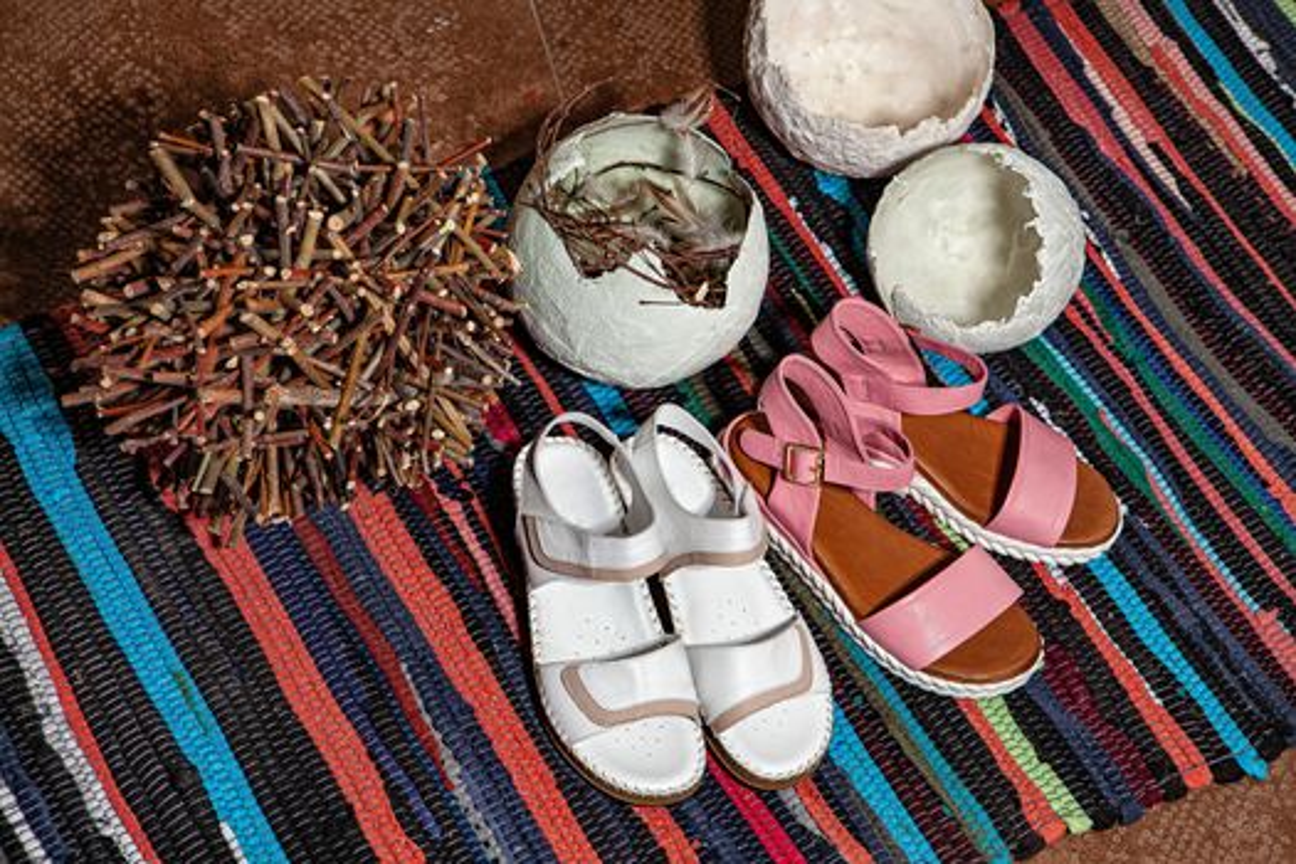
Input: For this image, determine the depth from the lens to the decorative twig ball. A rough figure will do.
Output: about 1.2m
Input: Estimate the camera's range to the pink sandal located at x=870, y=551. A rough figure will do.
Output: about 1.4m
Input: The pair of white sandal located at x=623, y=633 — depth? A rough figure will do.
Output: about 1.4m
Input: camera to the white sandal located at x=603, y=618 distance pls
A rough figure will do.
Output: about 1.4m
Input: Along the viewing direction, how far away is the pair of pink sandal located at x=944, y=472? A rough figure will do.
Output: about 1.4m
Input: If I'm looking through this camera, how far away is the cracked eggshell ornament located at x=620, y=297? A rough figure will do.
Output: about 1.3m
